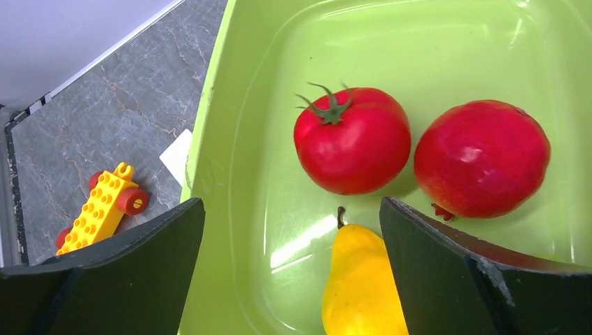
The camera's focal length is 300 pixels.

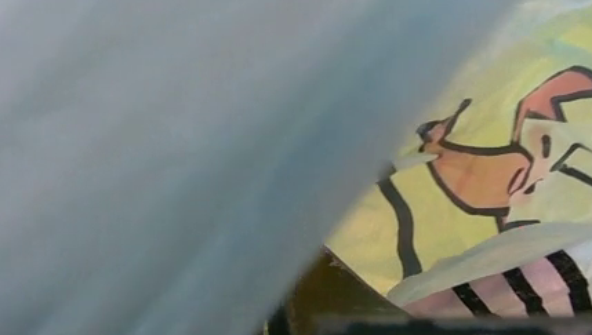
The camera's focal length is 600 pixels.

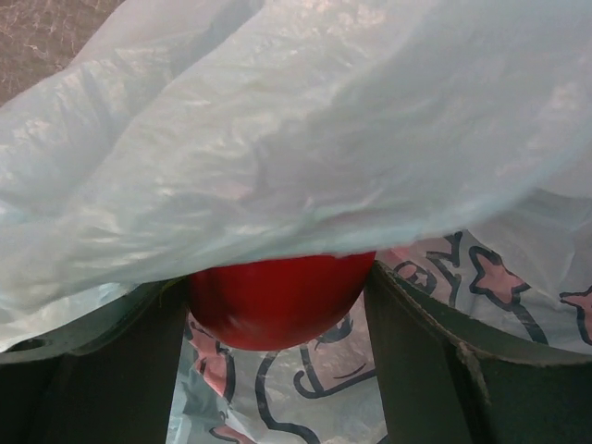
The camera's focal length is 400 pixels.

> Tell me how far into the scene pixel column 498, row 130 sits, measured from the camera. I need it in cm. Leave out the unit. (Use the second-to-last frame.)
19
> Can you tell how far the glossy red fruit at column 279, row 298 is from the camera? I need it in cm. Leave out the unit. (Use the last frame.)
12
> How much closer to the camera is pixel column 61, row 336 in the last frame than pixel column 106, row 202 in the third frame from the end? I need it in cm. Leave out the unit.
21
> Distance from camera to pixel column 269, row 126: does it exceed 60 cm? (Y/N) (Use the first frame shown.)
N
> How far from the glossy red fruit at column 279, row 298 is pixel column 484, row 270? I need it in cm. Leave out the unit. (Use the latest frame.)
14
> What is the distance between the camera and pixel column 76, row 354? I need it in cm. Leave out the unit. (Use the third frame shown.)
6
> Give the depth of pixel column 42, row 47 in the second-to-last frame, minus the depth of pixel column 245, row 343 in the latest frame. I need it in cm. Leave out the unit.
4
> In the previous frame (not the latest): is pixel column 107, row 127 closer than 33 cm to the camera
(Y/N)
Y
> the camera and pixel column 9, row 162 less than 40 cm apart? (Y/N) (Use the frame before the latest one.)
Y
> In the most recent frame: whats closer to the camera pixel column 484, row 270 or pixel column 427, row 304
pixel column 427, row 304
